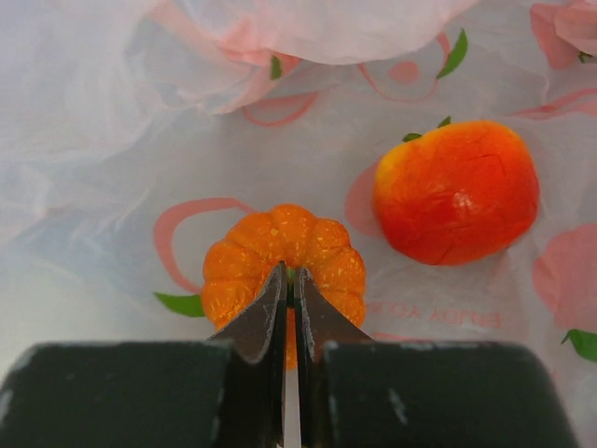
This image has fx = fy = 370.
Would the red fruit near (458, 191) be in the half of this photo touching the neighbouring image if the neighbour went on the right?
Yes

If this image were projected onto a thin translucent screen, which side of the red fruit near (458, 191) would the tangerine near (281, 247) seem to be on, left or right, to someone standing beside the projector?
Left

